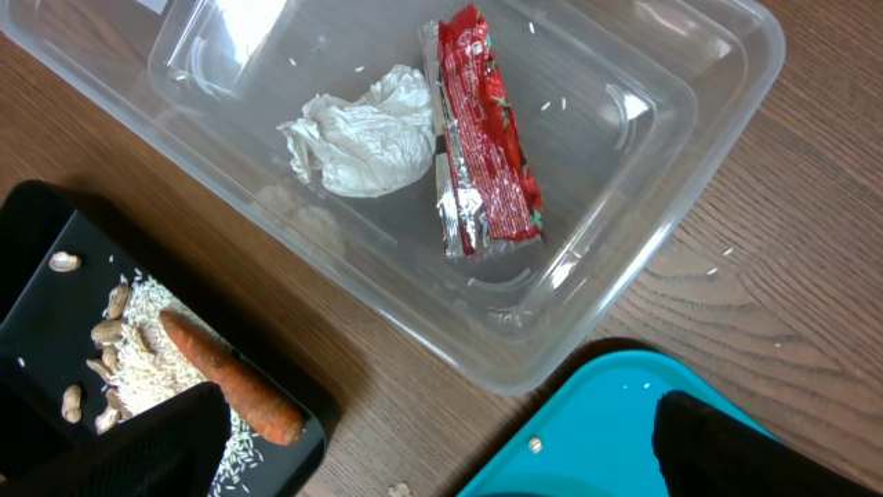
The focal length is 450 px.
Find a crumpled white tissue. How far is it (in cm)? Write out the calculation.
Pixel: (358, 131)
Edges: (291, 167), (430, 115)
Size in pixels = sqrt((430 - 291)**2 + (167 - 115)**2) = 148 px
Actual size ~ 8.6 cm
Depth = focal length * actual size / size in pixels = 450 * 8.6 / 148 = 26.1 cm
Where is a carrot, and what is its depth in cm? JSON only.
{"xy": [226, 372], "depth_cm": 29.8}
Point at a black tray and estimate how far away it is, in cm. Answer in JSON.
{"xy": [57, 276], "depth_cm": 33.1}
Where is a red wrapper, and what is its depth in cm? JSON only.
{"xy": [482, 131], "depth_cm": 23.8}
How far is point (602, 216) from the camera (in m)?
0.280
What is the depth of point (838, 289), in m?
0.267
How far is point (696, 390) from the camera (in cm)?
27.2
